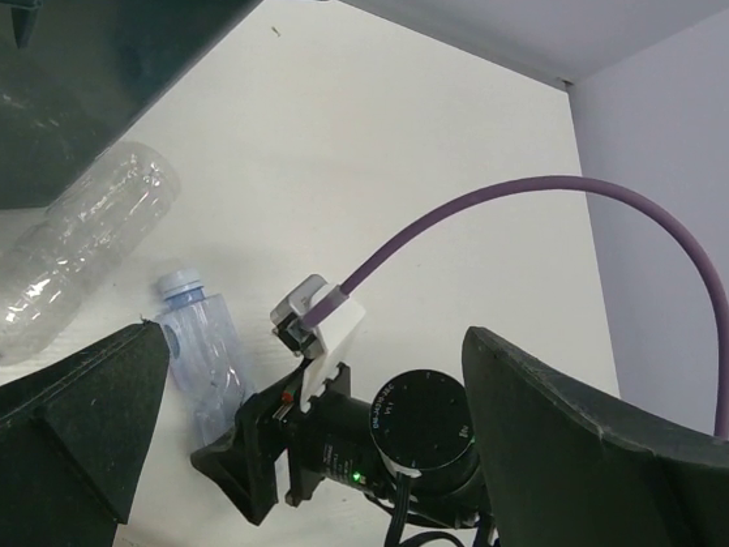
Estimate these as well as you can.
Relative to the camera, the spot at pixel (553, 0) sits at a depth of 76.9 centimetres.
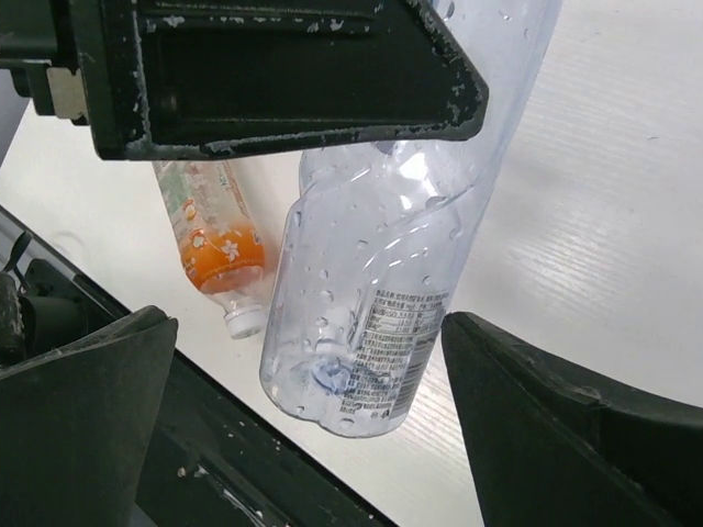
Relative to the camera, the spot at pixel (194, 170) sits at a depth of 36.2 centimetres.
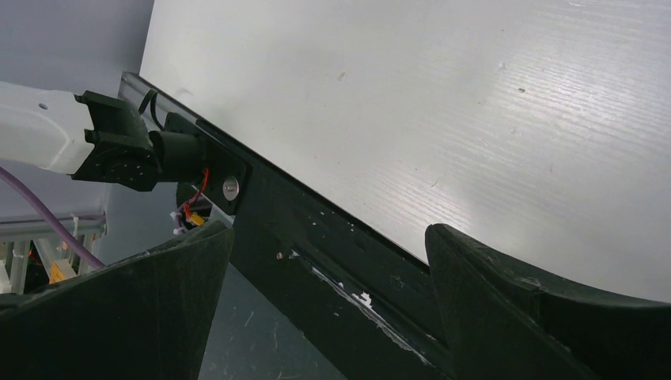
Relative to the camera, the spot at pixel (305, 144) sits at a depth of 34.9 centimetres.
